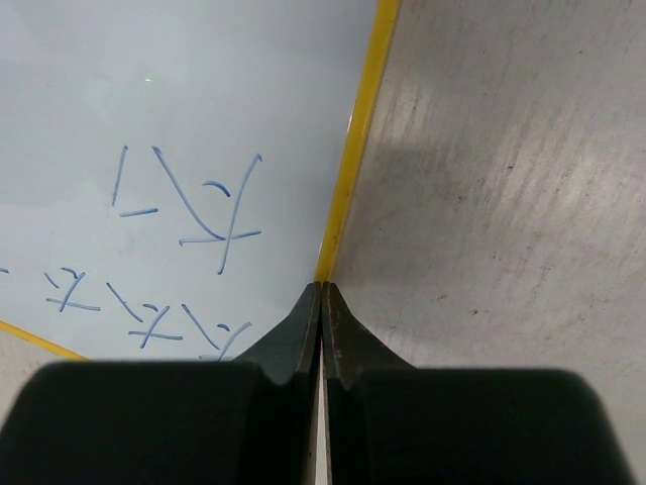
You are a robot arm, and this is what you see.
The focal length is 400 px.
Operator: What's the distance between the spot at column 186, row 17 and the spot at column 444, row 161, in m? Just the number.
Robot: 0.10
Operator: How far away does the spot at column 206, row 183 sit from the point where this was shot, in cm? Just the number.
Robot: 16
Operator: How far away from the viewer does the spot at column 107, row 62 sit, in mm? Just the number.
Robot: 152
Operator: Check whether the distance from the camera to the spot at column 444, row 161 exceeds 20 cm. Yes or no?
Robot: No
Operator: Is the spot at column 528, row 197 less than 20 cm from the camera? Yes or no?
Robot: Yes
